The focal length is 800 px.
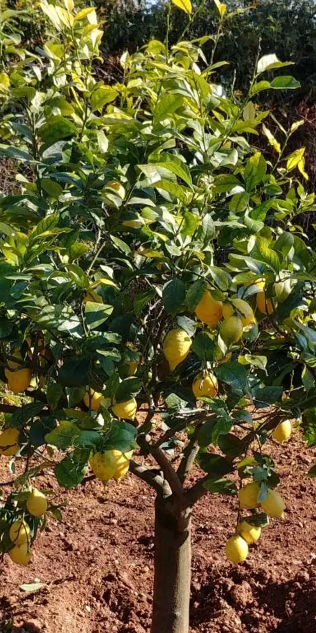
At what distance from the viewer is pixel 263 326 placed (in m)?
1.70

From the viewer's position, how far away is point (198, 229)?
1.47 meters

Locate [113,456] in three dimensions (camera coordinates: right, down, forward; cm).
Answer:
(-7, 22, 124)

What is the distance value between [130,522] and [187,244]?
7.09 ft

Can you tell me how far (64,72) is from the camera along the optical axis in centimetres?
192

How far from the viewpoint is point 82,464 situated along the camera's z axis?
4.02ft

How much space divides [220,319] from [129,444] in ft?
1.07

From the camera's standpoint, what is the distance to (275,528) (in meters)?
3.21

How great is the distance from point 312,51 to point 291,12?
0.32 meters

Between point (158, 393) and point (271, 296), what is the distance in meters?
0.34

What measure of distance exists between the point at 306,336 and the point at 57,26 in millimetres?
882

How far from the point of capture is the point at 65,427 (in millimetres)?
1225

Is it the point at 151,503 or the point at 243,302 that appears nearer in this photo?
the point at 243,302

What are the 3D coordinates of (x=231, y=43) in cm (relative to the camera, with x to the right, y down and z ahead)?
(53, -194, 604)

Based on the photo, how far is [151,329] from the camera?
1663mm

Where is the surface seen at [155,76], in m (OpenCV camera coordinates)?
(-0.01, -0.51, 1.80)

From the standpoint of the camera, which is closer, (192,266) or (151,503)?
(192,266)

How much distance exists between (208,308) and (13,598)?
1.64 m

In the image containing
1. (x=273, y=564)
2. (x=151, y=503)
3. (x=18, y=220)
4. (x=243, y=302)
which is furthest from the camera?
(x=151, y=503)

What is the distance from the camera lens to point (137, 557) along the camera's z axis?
9.75 feet

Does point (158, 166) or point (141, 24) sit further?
point (141, 24)

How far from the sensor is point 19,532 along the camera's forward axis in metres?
1.94

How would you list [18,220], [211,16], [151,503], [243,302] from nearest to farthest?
[243,302] < [18,220] < [151,503] < [211,16]
